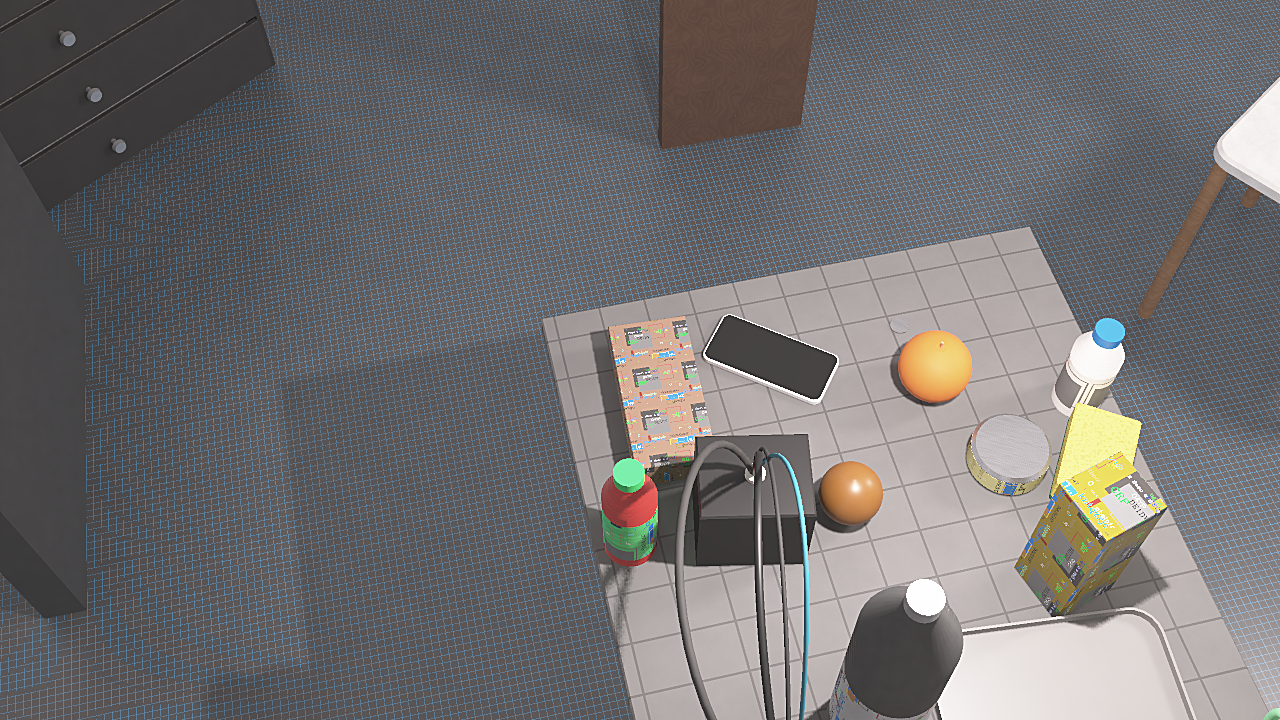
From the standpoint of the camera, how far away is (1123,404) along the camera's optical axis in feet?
8.176

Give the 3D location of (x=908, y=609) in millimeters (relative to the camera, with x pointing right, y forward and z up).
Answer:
(208, 1051, -193)

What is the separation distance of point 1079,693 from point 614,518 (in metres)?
0.485

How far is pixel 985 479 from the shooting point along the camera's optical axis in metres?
1.435

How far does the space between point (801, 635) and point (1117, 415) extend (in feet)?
1.389

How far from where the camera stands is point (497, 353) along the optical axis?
8.395 ft

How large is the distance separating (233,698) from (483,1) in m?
1.655

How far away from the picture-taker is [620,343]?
1.505m

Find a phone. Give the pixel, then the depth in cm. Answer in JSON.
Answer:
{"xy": [771, 359], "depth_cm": 153.0}

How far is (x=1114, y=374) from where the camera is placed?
142.8 cm

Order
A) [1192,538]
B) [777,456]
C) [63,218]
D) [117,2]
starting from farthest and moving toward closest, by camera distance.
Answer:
[63,218] > [117,2] > [1192,538] > [777,456]

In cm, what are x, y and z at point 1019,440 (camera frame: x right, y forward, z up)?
(40.3, 144.1, -8.6)

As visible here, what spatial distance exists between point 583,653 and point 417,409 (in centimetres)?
56.6

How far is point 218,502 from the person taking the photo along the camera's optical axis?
2389 millimetres

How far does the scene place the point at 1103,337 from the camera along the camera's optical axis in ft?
4.569

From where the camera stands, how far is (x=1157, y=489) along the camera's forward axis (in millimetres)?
1448

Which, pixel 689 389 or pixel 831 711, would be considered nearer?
pixel 831 711

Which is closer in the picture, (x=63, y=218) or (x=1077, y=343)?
(x=1077, y=343)

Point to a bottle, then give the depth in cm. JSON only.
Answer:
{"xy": [1090, 367], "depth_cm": 141.8}
